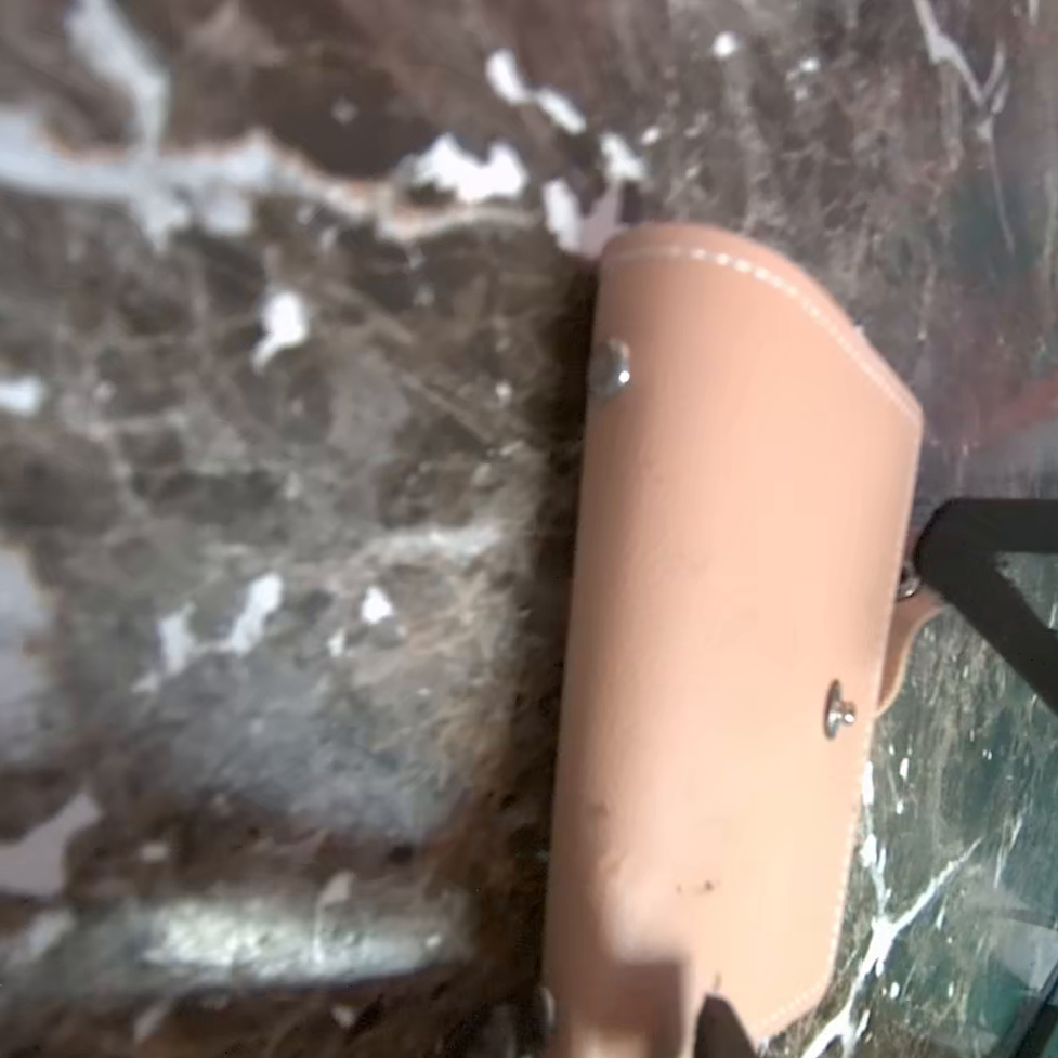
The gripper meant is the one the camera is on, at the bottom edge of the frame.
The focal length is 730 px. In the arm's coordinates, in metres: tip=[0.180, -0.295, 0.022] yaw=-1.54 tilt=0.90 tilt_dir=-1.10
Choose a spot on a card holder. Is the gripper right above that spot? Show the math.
Card holder: at (729, 625)
Spot straight below the gripper: (592, 1045)
Error right in the picture ≈ 0.017 m
Error up in the picture ≈ 0.050 m
Picture right, in the arm's axes = (cos(yaw), sin(yaw)) = (cos(-1.54), sin(-1.54)) = (0.031, -1.000)
Picture up, in the arm's axes = (-sin(yaw), cos(yaw)) = (1.000, 0.031)
Move = error right * picture right + error up * picture up = 0.017 * (0.031, -1.000) + 0.050 * (1.000, 0.031) = (0.051, -0.015) m
New position = tip + move = (0.180, -0.295) + (0.051, -0.015) = (0.231, -0.310) m
Distance to move = sqrt(0.051^2 + (-0.015)^2) = 0.053 m
Lined up (within 0.02 m)? 0.053 >= 0.02, so no
